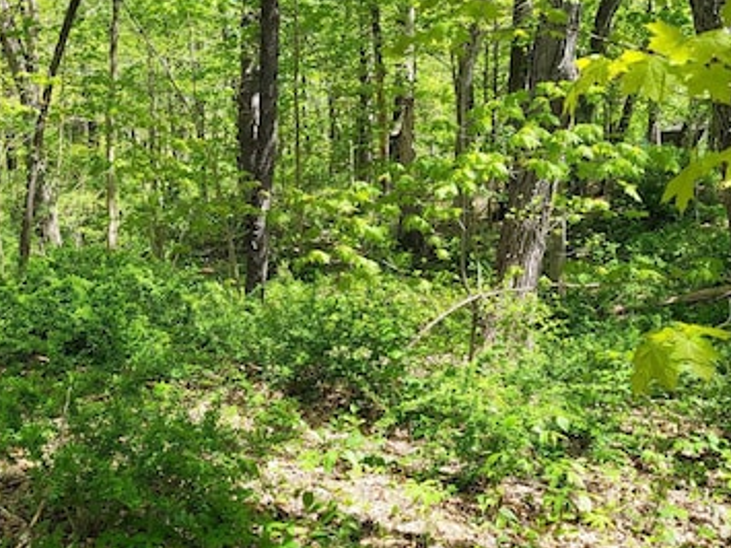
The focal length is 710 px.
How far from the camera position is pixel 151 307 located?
6.33 metres

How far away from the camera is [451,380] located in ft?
17.0

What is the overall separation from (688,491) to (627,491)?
42 centimetres

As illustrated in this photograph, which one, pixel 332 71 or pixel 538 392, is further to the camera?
pixel 332 71

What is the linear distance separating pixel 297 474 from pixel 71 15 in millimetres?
4828

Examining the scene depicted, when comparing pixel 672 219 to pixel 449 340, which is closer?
pixel 449 340

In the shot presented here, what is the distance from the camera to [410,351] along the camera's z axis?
5668 millimetres

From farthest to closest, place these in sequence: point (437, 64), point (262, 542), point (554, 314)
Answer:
point (437, 64)
point (554, 314)
point (262, 542)

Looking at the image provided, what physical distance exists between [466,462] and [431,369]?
1286mm

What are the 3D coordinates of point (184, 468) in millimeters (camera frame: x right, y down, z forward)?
(-923, 977, 3606)

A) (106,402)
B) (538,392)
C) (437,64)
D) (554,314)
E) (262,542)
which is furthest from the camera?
(437,64)

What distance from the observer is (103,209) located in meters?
14.6

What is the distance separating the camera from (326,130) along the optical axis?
19.1 meters

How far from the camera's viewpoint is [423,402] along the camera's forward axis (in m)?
4.81

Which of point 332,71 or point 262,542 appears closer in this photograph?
point 262,542

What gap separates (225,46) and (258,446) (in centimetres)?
722

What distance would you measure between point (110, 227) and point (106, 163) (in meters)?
1.87

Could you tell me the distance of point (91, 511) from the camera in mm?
3464

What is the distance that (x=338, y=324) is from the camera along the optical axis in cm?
580

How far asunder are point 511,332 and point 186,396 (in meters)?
2.74

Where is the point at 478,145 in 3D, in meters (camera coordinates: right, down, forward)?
(0.78, -0.91, 5.09)

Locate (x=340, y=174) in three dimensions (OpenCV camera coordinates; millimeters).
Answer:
(-615, -2360, 16659)

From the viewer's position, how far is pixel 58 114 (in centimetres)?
837
